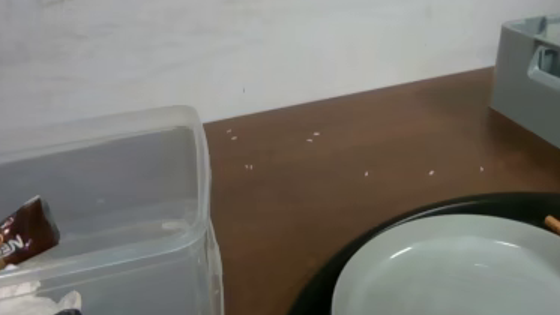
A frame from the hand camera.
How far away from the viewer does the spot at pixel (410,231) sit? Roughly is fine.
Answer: 36 cm
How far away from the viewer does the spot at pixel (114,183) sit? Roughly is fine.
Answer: 42 cm
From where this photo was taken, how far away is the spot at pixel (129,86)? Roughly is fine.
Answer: 59 cm
